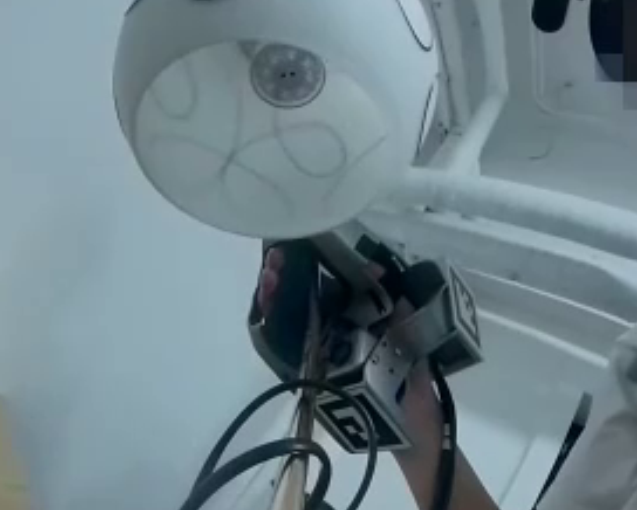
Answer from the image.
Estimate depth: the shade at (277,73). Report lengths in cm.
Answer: Roughly 12.3 centimetres.
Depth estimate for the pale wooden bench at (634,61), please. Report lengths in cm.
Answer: Not in the image.
